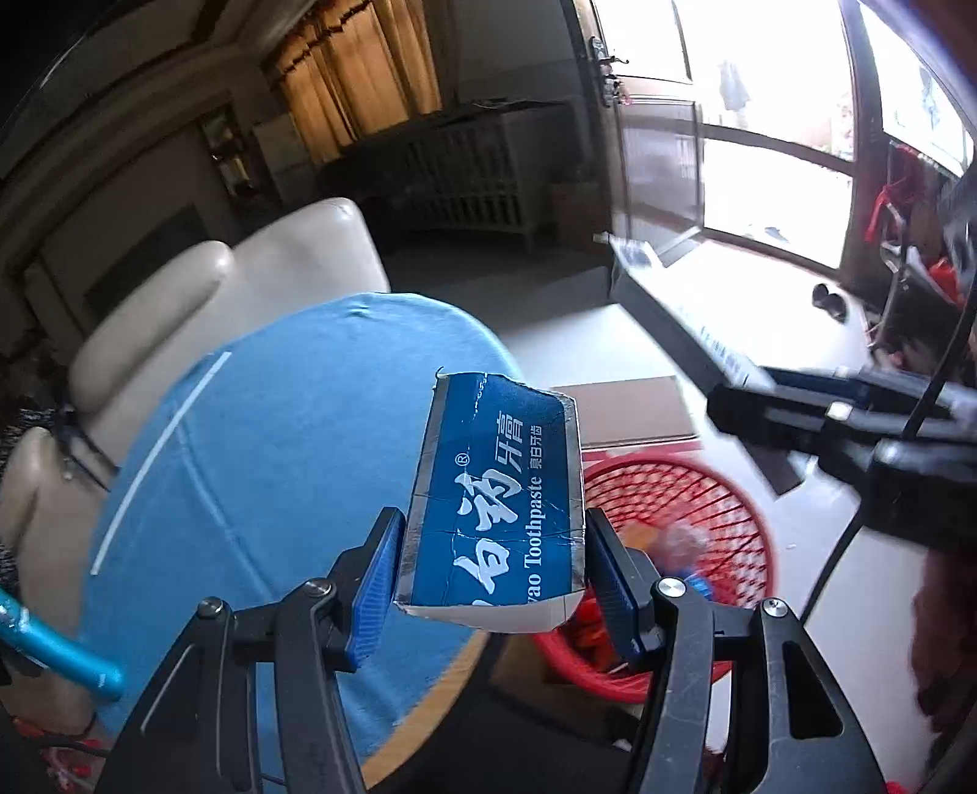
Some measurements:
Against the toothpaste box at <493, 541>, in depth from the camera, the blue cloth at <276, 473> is farther.
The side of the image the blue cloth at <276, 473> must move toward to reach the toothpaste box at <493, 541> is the right.
